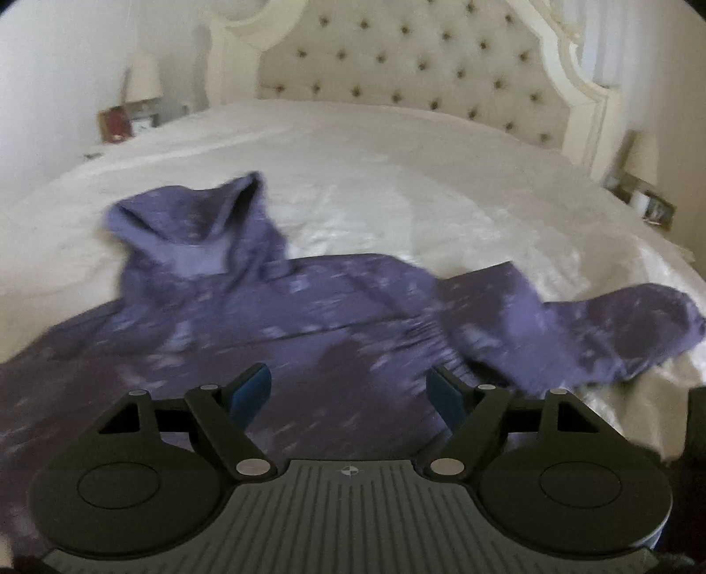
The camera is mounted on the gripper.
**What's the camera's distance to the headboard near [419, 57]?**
Somewhere near 954mm.

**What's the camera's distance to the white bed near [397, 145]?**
Somewhere near 761mm.

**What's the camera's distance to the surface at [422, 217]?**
Somewhere near 502mm.

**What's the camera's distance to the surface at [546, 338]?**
Somewhere near 287mm.

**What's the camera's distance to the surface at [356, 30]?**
Somewhere near 931mm.

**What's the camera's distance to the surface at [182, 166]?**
Somewhere near 589mm.

